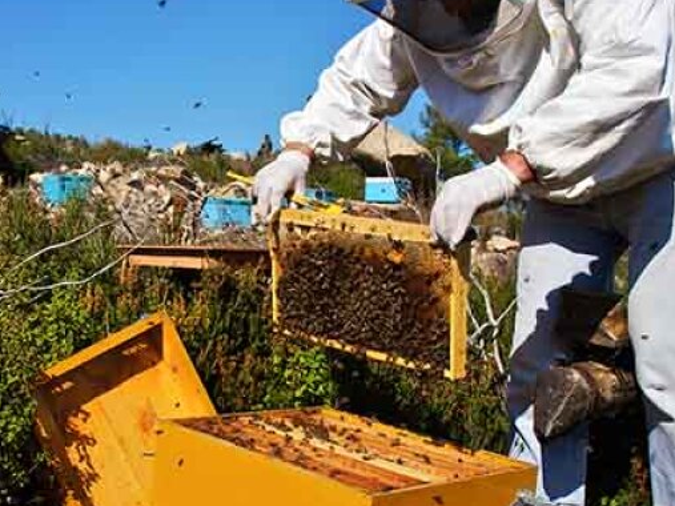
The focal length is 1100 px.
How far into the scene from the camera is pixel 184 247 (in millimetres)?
5196

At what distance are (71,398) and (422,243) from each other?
1379 mm

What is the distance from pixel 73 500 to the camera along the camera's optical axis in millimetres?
3692

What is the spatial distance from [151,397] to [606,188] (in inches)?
69.8

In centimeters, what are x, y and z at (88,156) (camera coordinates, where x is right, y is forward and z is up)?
(-446, 1933, 174)

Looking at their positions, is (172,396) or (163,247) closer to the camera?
(172,396)

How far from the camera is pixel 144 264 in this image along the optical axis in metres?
5.30

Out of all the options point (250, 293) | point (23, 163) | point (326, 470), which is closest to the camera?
point (326, 470)

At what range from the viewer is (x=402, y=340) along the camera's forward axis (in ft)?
12.3

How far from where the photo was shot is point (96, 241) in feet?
19.9

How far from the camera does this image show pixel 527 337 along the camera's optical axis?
4.11 meters

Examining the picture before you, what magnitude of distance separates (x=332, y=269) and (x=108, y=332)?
134 cm

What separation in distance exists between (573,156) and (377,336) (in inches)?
36.0

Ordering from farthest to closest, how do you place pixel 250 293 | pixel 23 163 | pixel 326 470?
pixel 23 163, pixel 250 293, pixel 326 470

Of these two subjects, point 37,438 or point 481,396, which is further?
point 481,396

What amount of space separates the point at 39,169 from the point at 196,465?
16381mm

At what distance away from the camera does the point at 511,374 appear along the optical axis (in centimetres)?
421

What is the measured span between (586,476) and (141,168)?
13.1 meters

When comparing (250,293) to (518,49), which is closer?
(518,49)

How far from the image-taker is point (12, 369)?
11.8 ft

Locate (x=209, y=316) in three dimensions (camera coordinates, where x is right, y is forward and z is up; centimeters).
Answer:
(-59, 499, -29)

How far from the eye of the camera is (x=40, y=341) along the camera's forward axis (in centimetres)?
389

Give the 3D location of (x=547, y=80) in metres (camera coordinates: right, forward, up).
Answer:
(0.68, 3.70, 0.56)
